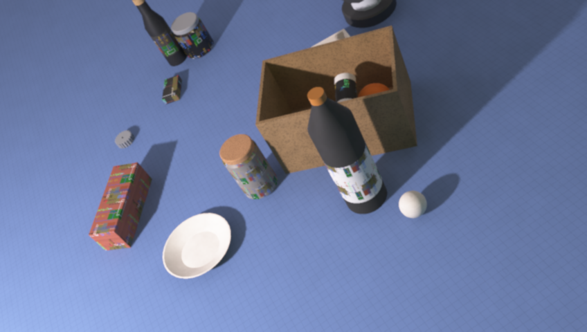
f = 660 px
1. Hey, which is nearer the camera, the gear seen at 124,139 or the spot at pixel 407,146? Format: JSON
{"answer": "spot at pixel 407,146"}
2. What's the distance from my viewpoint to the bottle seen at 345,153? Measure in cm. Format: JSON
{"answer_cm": 119}
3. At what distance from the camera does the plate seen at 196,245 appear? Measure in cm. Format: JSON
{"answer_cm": 144}
